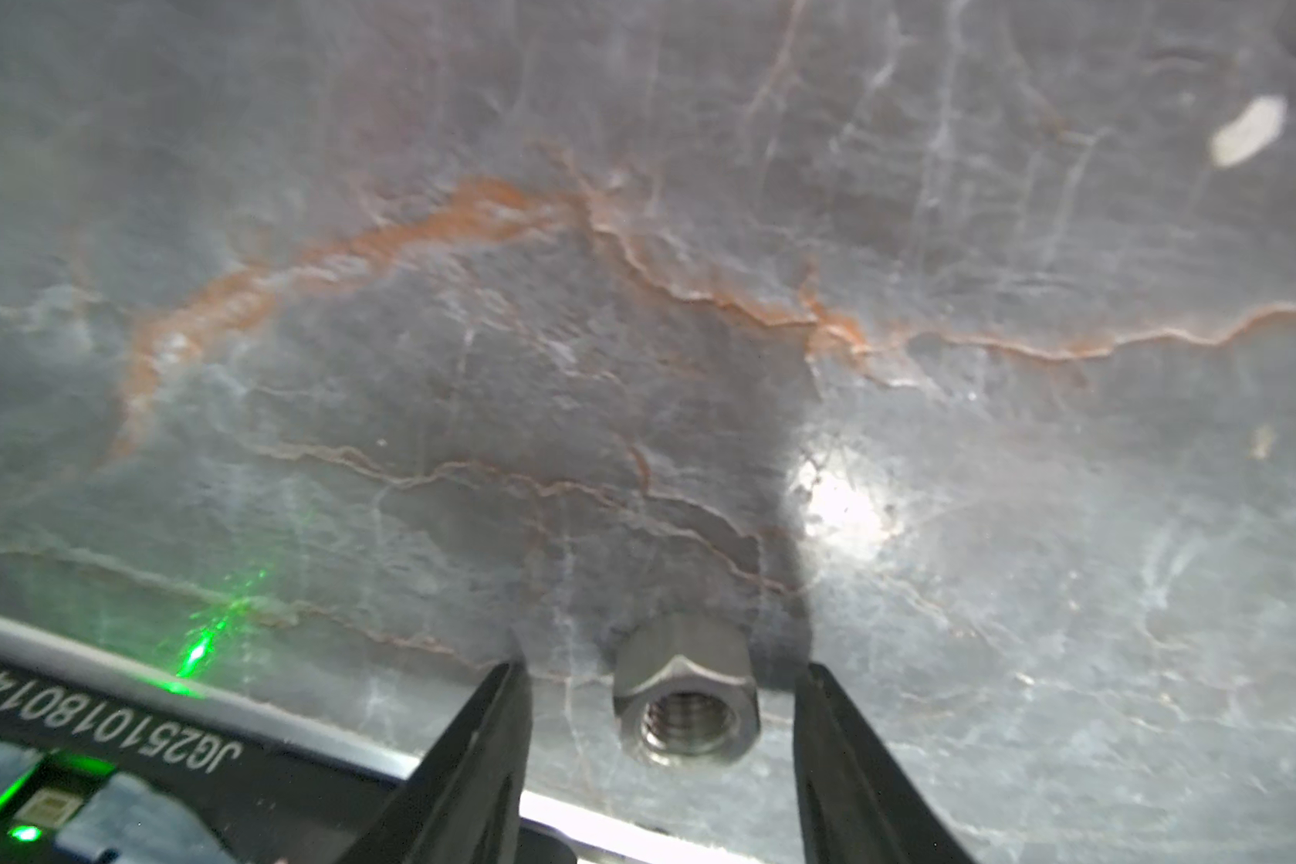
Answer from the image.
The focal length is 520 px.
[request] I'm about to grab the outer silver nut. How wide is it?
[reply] 0.024 m
